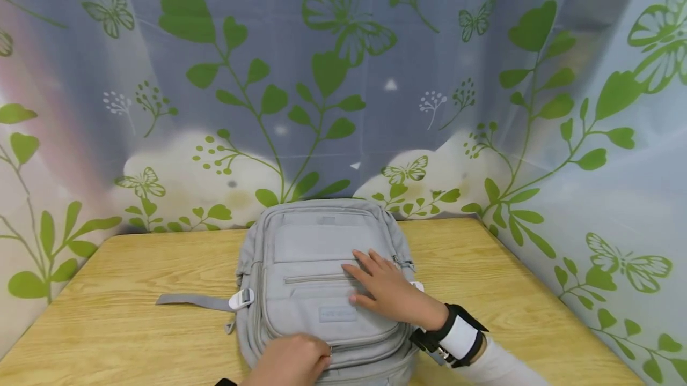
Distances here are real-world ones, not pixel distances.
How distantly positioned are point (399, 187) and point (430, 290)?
0.282 m

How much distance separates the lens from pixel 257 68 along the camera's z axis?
0.477 metres

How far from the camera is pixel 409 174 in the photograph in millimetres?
676

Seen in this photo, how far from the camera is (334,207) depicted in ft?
2.160

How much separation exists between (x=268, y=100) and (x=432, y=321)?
0.486 meters

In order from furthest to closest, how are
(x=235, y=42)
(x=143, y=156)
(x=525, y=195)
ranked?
(x=525, y=195) > (x=143, y=156) > (x=235, y=42)

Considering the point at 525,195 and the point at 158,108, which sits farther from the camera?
the point at 525,195

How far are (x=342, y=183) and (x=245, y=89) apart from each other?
0.312 metres

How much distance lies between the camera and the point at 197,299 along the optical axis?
51.6cm

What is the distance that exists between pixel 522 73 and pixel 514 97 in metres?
0.051

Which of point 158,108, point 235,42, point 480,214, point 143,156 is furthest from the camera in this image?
point 480,214

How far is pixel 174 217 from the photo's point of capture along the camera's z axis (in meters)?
0.659

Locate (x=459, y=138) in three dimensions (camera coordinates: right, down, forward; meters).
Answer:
(0.274, -0.143, 0.639)

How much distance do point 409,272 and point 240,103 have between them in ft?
1.613

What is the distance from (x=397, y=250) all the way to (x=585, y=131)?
424mm

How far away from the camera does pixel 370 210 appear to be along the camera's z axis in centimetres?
66.4

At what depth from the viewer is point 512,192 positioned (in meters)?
0.678

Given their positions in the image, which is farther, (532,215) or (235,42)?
(532,215)

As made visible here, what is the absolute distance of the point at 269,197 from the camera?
26.11 inches

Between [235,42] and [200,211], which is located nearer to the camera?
[235,42]

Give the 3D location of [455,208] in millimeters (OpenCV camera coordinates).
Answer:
(327, 50, 791)

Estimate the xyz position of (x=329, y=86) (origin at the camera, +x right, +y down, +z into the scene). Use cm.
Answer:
(-2.6, -22.4, 51.1)

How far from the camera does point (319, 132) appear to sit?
1.854 ft
